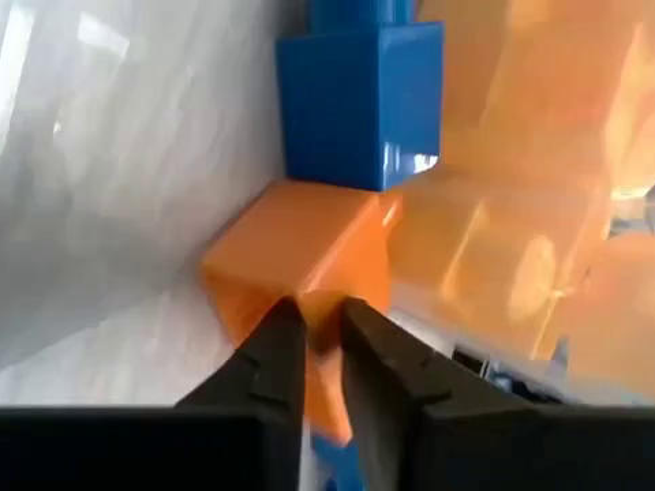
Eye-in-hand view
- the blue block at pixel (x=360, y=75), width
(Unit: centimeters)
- 4 centimeters
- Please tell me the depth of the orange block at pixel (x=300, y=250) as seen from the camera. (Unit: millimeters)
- 102 millimeters
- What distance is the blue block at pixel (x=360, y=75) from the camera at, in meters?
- 0.10 meters
